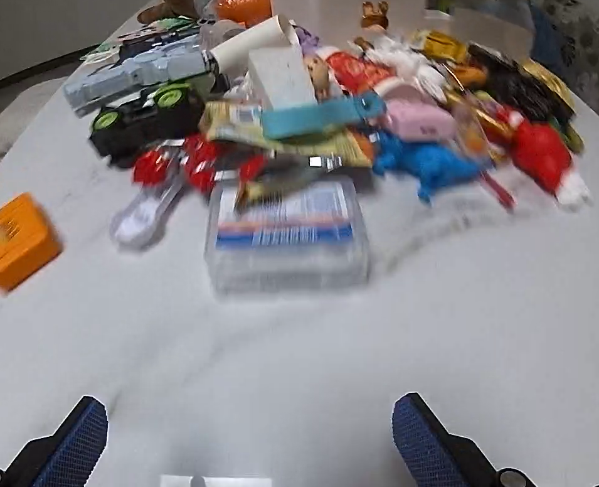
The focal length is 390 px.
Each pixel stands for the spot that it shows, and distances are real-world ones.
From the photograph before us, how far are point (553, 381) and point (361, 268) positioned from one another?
0.13 meters

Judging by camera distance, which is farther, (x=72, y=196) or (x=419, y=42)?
(x=419, y=42)

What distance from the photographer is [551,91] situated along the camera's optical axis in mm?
301

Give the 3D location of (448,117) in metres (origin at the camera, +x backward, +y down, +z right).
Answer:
(-0.251, -0.092, 0.107)

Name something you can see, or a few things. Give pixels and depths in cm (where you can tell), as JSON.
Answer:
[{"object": "clear plastic box", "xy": [287, 233]}, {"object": "black toy car", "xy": [149, 117], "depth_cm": 27.3}, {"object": "orange case", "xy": [17, 240], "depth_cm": 21.6}, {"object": "white table", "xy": [469, 331], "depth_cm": 19.1}, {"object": "blue dinosaur", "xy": [428, 164], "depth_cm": 25.2}]

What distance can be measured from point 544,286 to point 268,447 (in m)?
0.19

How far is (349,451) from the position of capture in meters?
0.15

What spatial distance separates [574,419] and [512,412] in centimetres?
4.3

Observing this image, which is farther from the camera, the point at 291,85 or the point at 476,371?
the point at 291,85

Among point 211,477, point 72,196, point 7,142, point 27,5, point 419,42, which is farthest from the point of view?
point 27,5

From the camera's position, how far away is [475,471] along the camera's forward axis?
70mm

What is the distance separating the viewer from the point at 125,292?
0.684 ft

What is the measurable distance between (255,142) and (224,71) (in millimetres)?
162

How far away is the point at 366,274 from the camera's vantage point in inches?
8.06

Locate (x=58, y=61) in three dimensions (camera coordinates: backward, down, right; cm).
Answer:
(-280.5, -180.0, -213.7)

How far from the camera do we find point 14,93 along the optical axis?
2.58 meters

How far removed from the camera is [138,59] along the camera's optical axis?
40.1 cm

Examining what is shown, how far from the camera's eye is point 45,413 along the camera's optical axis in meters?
0.15
